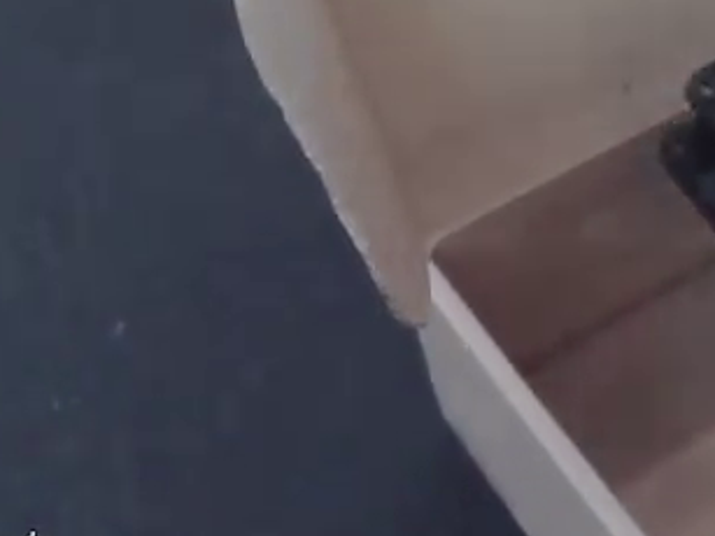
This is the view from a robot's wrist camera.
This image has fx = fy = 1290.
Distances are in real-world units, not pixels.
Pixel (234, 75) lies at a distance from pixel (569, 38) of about 21 centimetres.
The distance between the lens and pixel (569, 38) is 34 centimetres.
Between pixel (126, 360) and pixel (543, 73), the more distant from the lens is pixel (126, 360).
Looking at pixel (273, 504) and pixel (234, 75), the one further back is pixel (234, 75).
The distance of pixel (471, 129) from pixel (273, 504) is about 14 centimetres.
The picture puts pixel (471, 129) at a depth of 34 centimetres.
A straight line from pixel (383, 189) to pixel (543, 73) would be 6 centimetres long.
